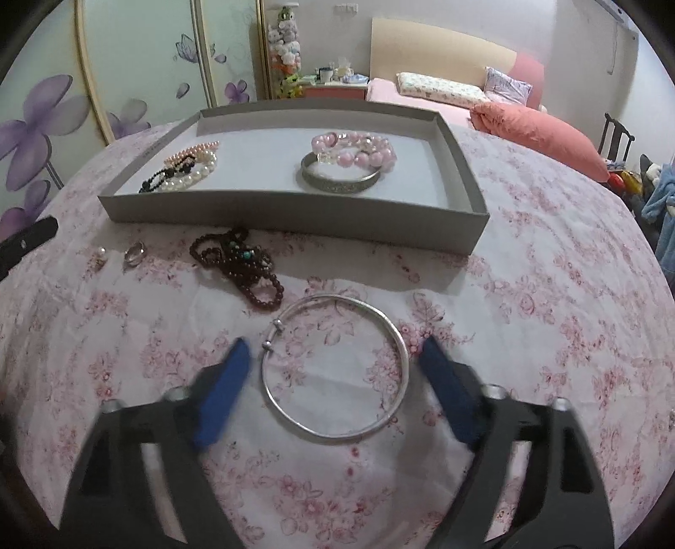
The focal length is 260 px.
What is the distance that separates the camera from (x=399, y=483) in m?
0.082

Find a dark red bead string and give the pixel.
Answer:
(241, 266)

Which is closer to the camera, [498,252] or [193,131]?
[498,252]

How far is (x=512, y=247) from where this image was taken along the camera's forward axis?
16.2 centimetres

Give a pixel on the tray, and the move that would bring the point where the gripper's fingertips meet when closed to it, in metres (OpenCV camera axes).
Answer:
(295, 216), offset (-0.025, -0.072, 0.023)

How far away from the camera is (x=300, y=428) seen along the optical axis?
9.8 cm

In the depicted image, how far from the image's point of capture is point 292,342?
0.405 ft

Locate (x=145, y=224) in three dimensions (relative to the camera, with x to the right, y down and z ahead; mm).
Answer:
(-169, -45, 182)

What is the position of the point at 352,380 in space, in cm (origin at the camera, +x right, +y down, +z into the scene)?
(0.8, 4.8, 11.2)

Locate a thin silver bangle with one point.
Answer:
[403, 363]

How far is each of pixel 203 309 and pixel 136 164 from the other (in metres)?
0.216

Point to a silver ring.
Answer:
(135,256)

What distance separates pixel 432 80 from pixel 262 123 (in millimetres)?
1799

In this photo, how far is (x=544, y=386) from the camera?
0.100m

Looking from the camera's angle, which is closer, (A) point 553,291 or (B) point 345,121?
(A) point 553,291

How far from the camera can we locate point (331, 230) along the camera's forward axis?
0.522 ft

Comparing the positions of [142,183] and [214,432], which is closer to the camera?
[214,432]

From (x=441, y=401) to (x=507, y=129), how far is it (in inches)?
45.54

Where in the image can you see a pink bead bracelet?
(359, 148)

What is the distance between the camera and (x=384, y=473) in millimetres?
85

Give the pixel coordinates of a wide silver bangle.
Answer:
(338,184)

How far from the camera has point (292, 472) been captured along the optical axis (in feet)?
0.282

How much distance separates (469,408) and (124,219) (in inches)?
11.26
